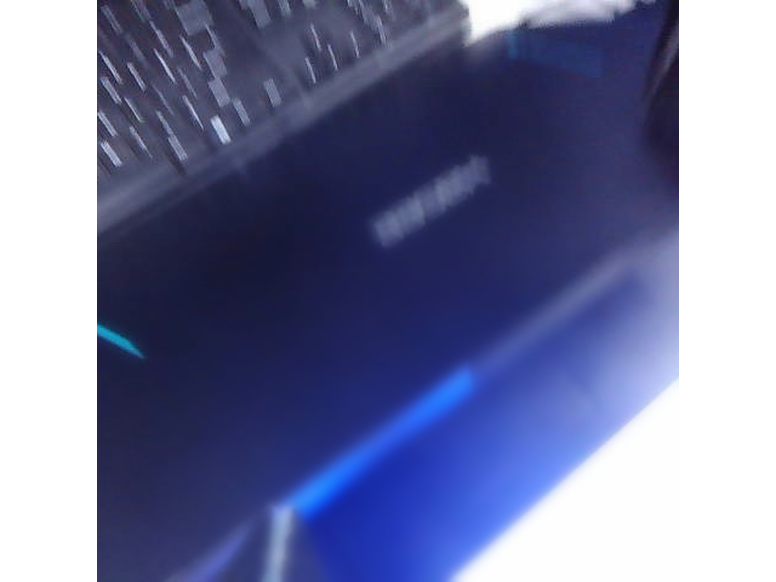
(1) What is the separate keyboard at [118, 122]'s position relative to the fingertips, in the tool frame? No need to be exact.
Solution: 12 centimetres left, 1 centimetre up and 28 centimetres forward to reach the separate keyboard at [118, 122].
